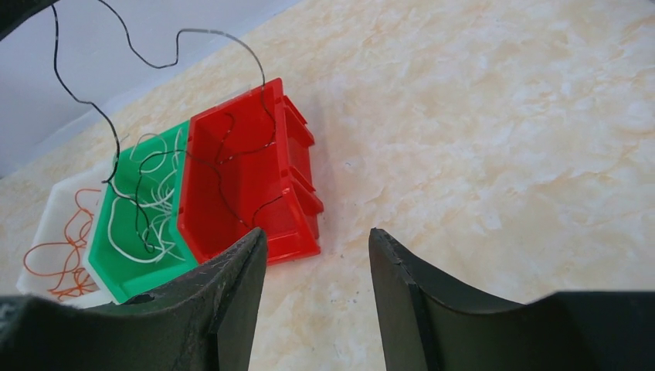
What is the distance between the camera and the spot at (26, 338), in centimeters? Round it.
about 3 cm

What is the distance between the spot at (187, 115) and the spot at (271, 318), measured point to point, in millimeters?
about 370 mm

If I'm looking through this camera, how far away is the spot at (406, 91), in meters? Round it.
about 0.37 m

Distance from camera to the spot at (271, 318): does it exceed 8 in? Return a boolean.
true

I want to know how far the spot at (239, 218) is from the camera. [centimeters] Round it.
about 38 cm

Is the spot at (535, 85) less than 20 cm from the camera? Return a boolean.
false

